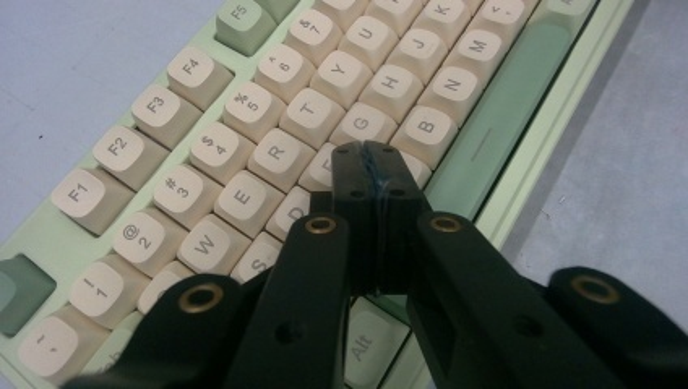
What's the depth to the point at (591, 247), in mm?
The depth is 124 mm.
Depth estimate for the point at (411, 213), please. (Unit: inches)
That's 3.2 in.
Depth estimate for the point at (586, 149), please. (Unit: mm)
About 136 mm from the camera.
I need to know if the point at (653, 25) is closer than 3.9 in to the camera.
nope
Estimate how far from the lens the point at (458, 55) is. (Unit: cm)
The depth is 12.5 cm.
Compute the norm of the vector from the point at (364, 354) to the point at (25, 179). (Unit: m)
The distance is about 0.181 m.
